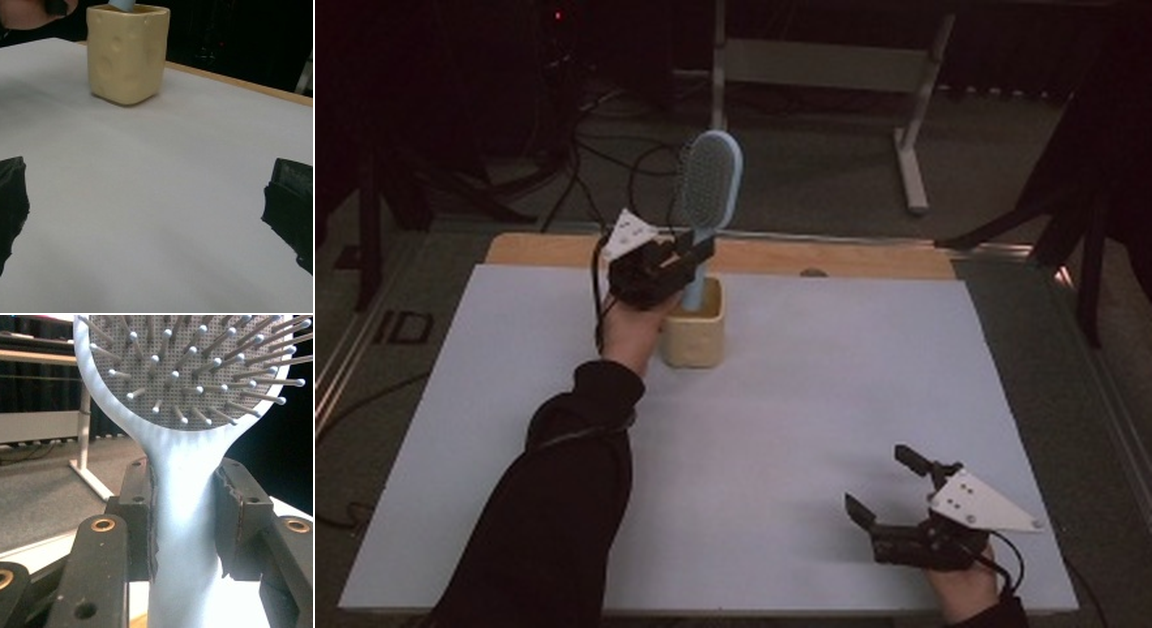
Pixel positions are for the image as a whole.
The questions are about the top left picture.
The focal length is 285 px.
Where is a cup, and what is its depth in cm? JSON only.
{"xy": [128, 54], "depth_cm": 32.7}
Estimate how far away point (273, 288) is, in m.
0.166
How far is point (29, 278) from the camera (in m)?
0.169
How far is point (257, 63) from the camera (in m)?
1.656
